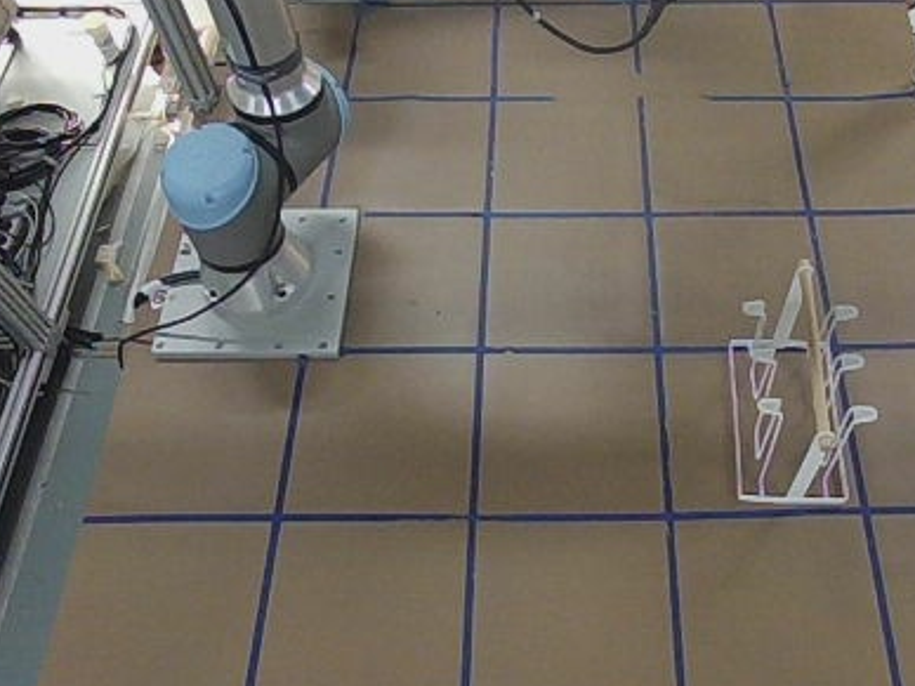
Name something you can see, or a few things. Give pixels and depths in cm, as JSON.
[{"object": "white wire cup rack", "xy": [793, 423], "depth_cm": 111.8}]
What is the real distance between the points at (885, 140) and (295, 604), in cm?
109.9
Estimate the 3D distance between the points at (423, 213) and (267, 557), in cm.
55.2
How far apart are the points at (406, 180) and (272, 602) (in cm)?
66.2
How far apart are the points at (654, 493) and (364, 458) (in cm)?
36.9
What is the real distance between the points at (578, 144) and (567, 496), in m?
0.597
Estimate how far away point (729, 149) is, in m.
1.363
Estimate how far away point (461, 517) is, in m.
1.060
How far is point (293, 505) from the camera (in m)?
1.074
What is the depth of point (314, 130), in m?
1.099
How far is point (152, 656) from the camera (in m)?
0.981
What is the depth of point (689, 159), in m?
1.353
